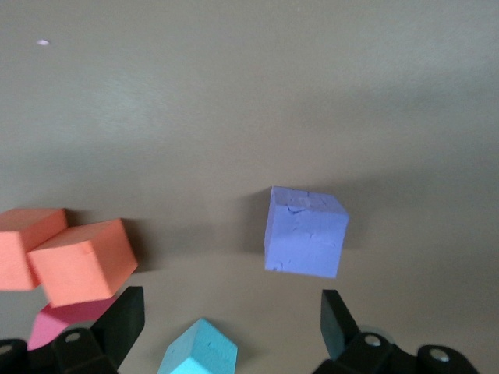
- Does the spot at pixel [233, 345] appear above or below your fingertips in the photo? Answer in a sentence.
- In the photo, the spot at pixel [233, 345] is below the fingertips.
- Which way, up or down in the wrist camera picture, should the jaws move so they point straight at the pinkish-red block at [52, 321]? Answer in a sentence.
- In the camera picture, the vertical way to aim at the pinkish-red block at [52, 321] is down.
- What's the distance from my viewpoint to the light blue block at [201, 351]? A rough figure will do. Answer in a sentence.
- Relative to the camera, the light blue block at [201, 351] sits at a depth of 31cm.
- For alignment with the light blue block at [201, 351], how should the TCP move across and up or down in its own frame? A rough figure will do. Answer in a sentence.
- To face the light blue block at [201, 351] head-on, the hand should translate 4cm to the left and 12cm down.
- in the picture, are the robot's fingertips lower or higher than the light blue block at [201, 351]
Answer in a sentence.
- In the picture, the robot's fingertips appear higher than the light blue block at [201, 351].
